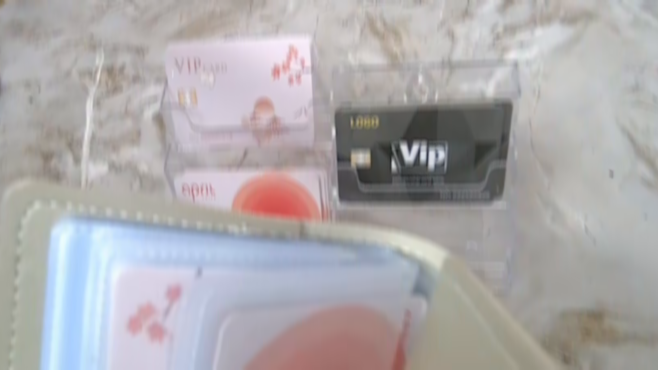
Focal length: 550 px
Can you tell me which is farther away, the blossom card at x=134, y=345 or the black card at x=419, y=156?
the black card
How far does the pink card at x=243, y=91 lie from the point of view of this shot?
31.7 cm
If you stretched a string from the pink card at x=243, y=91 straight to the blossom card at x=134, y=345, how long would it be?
23.8 cm
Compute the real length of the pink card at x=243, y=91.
9.0 cm
